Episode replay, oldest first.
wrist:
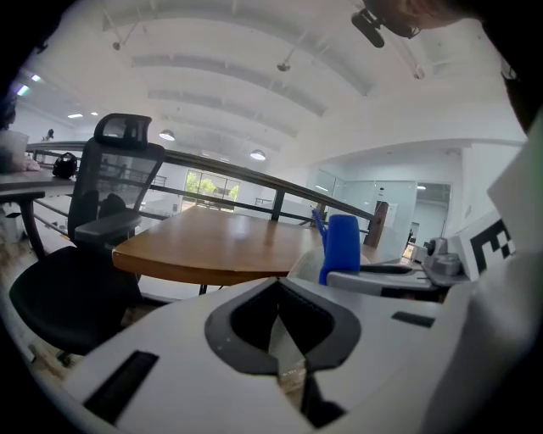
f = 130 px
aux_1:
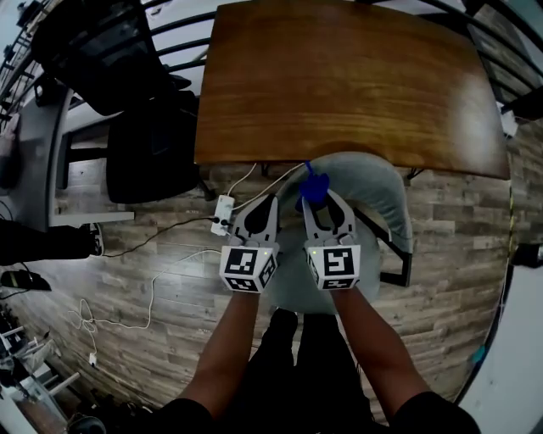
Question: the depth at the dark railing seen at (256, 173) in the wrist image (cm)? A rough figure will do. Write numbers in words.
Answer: seventy-nine centimetres

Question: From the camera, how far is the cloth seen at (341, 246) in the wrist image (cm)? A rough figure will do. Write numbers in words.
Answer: twelve centimetres

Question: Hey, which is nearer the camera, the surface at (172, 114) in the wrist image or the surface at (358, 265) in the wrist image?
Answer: the surface at (358, 265) in the wrist image

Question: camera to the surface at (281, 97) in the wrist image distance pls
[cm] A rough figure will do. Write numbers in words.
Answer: two hundred fifty-seven centimetres

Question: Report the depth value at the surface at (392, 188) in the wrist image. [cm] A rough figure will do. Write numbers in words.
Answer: two hundred seventy-two centimetres

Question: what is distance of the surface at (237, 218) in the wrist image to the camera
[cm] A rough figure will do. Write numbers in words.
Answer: fifty-eight centimetres

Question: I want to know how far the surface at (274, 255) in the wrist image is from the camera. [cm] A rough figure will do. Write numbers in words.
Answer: twenty-six centimetres

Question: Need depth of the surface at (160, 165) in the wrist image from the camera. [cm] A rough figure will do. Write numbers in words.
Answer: forty-six centimetres

